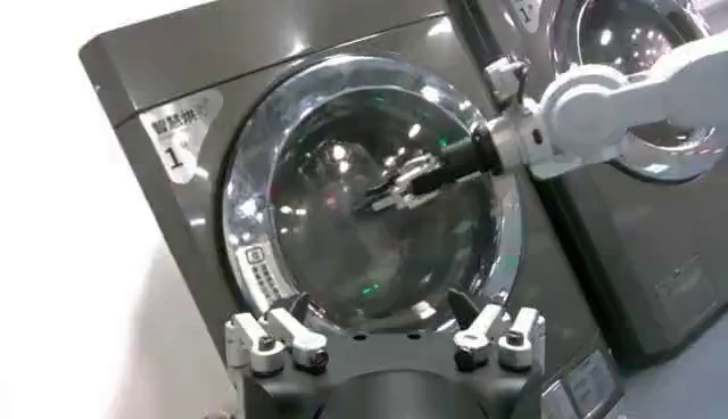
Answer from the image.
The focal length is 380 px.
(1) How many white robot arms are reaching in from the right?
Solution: Just one
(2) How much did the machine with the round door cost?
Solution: The photo can't show what it cost.
(3) Please determine how far apart the spot at pixel (681, 300) and the door at (342, 246) are. (in meters) Number only.
Solution: 0.803
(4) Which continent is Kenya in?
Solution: Africa
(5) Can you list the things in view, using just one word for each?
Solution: Machines, doors, arm, gripper, stickers, wall, floor
(6) In this picture, how far from the camera is the spot at pixel (561, 39), in meters? Number only.
Solution: 0.857
